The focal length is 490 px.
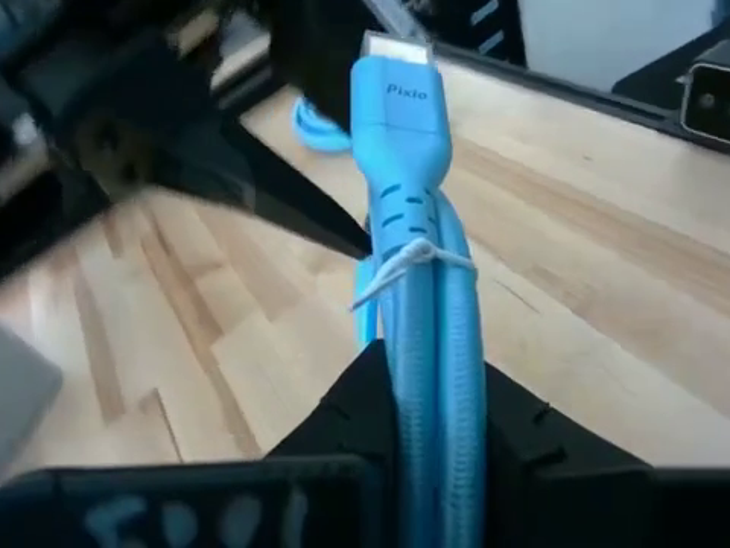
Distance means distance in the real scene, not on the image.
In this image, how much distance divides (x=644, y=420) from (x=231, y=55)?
1.964 feet

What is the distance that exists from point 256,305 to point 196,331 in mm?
49

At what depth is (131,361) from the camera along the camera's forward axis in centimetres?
36.8

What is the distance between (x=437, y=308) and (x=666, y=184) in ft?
0.885

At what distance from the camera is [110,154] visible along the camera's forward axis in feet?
0.397

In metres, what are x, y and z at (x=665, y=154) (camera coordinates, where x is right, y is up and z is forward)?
(0.188, 0.075, 0.301)

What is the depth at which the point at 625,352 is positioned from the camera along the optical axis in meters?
0.236

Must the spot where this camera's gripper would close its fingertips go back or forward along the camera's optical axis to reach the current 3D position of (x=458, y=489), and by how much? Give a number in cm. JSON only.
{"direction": "back", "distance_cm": 4.1}

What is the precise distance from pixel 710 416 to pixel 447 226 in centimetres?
18.8

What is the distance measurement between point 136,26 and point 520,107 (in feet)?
1.047

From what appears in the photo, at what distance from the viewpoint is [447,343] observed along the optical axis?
0.079 metres

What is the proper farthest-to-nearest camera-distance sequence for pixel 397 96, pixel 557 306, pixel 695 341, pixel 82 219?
1. pixel 82 219
2. pixel 557 306
3. pixel 695 341
4. pixel 397 96

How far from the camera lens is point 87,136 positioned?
11.3 centimetres

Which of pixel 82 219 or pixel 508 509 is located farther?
pixel 82 219

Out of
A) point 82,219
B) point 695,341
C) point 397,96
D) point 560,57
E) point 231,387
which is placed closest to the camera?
point 397,96

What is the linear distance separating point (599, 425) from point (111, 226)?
48.1 centimetres

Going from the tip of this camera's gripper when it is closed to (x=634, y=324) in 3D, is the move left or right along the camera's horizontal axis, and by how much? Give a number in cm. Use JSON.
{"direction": "right", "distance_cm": 12.2}

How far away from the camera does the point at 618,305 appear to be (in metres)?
0.253

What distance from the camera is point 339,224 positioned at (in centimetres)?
13.8

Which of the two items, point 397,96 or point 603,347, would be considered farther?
point 603,347

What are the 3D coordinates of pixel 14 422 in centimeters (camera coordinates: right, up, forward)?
(-24.7, -10.5, 35.2)

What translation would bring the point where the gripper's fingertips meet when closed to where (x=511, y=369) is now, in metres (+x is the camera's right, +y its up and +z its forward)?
(0.062, -0.029, 0.144)

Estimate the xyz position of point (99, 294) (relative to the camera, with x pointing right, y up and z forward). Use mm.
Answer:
(-234, -18, 440)

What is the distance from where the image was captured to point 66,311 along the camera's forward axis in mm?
443

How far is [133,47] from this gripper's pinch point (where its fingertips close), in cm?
10.0

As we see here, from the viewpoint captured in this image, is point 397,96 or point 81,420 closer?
point 397,96

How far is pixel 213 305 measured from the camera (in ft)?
1.227
